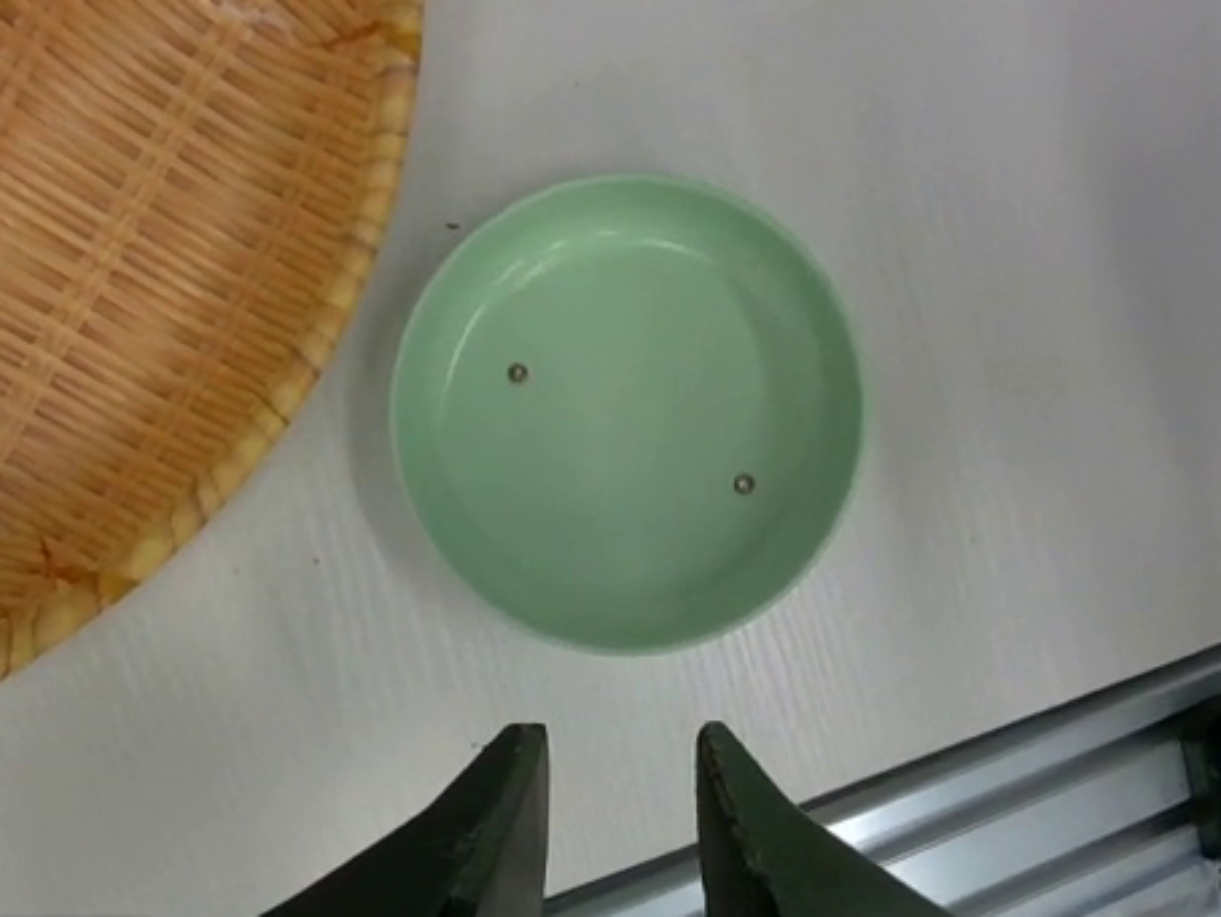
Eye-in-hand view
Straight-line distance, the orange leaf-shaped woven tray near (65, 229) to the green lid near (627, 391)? 0.138 m
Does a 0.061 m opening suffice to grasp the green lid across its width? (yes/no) No
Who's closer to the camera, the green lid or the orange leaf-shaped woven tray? The orange leaf-shaped woven tray
